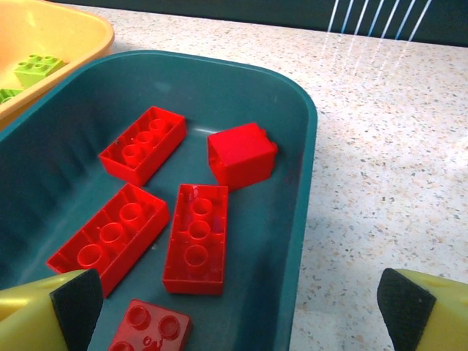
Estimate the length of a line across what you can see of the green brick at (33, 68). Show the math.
Real span ~ 3.9 cm
Edge pixels: (18, 78), (52, 57)
Span in the image = sqrt((52 - 18)**2 + (78 - 57)**2) = 40 px
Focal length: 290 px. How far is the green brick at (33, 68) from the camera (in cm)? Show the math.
Distance from the camera = focal length * real span / span in the image = 290 * 3.9 / 40 = 28.3 cm
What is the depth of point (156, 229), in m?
0.178
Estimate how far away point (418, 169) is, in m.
0.238
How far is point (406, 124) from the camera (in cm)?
27.5
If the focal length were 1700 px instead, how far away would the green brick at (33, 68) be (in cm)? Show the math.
Distance from the camera = focal length * real span / span in the image = 1700 * 3.9 / 40 = 165.8 cm
